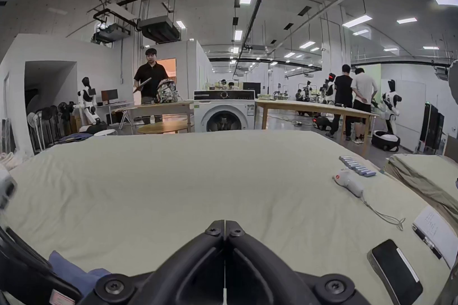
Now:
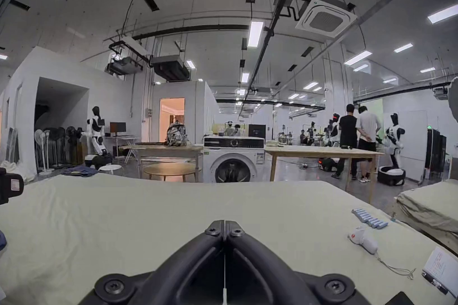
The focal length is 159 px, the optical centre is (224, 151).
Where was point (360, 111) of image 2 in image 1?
[356, 73]
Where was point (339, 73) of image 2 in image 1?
[337, 35]
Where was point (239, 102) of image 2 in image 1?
[233, 61]
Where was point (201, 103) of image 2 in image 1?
[193, 63]
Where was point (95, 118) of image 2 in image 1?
[86, 89]
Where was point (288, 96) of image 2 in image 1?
[284, 54]
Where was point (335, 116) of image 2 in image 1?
[331, 75]
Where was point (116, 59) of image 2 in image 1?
[101, 28]
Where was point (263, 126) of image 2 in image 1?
[258, 84]
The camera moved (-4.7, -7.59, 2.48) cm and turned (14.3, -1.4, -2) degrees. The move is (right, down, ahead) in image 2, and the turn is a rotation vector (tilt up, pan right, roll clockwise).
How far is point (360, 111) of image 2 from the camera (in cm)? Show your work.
Match in image 1: (356, 73)
Lens distortion: too large to triangulate
Estimated depth ≈ 251.7 cm
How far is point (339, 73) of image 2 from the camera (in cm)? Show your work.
Match in image 1: (337, 35)
Lens distortion: too large to triangulate
Estimated depth ≈ 500.1 cm
